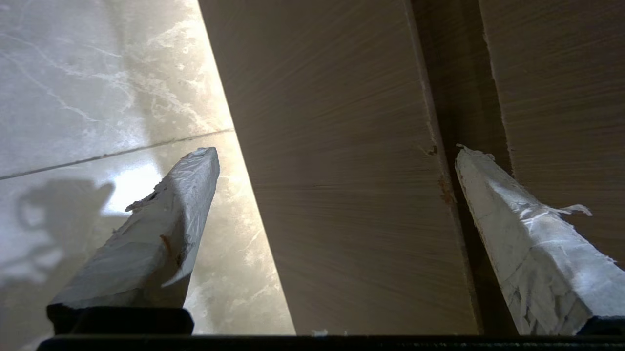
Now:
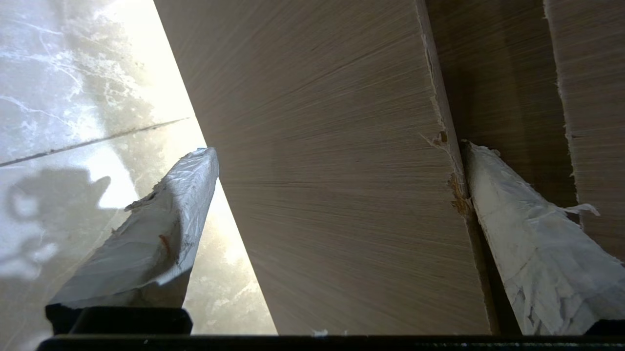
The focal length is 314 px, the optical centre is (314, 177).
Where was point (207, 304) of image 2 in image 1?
[226, 303]
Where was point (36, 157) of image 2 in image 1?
[92, 160]
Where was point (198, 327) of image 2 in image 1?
[216, 324]
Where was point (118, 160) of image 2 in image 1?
[158, 166]
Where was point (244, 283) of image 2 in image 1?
[261, 285]
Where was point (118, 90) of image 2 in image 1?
[163, 105]
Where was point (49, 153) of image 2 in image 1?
[102, 157]
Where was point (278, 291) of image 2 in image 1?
[300, 283]
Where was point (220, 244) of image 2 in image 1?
[241, 248]
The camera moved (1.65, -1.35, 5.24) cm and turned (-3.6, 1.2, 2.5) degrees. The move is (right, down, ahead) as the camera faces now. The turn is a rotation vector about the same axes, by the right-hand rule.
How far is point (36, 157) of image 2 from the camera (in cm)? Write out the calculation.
Match in image 1: (92, 160)
Lens distortion: small
Without the rotation = (92, 160) rotated by (3.6, -1.2, -2.5) degrees = (80, 150)
Shift in x = 80 - 36 = 44 px
Pixels from centre = 80 - 314 = -234 px
Depth = (focal length * move right - pixels from centre * move ahead) / shift = (314 * 1.65 - (-234) * 5.24) / 44 = (518.1 - (-1226.16)) / 44 = 1744.26 / 44 = 39.6 cm
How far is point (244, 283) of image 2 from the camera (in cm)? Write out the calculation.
Match in image 1: (261, 285)
Lens distortion: small
Without the rotation = (261, 285) rotated by (3.6, -1.2, -2.5) degrees = (260, 266)
Shift in y = 266 - 283 = -17 px
Pixels from centre = 266 - 177 = 89 px
Depth = (focal length * move down - pixels from centre * move ahead) / shift = (314 * (-1.35) - 89 * 5.24) / (-17) = (-423.9 - 466.36) / (-17) = -890.26 / (-17) = 52.4 cm
